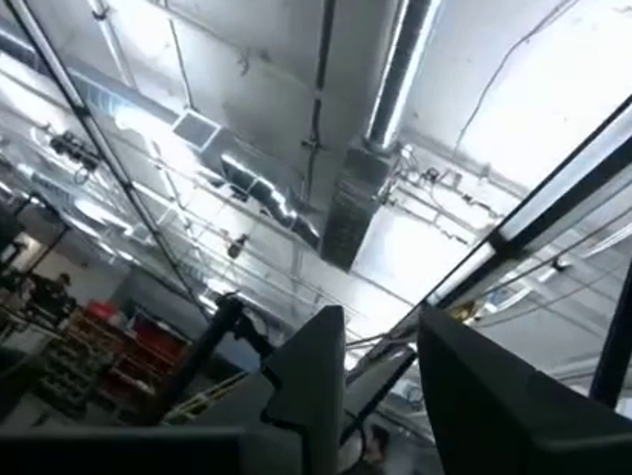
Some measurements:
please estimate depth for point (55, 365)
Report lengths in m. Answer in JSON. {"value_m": 3.629}
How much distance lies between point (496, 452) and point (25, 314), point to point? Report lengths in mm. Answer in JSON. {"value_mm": 4209}
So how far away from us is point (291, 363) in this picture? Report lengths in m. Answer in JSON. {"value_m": 0.076}
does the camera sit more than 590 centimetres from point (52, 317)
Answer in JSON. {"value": false}
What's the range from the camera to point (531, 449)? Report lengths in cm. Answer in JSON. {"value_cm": 5.4}
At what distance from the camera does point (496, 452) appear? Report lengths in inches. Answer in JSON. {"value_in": 2.5}
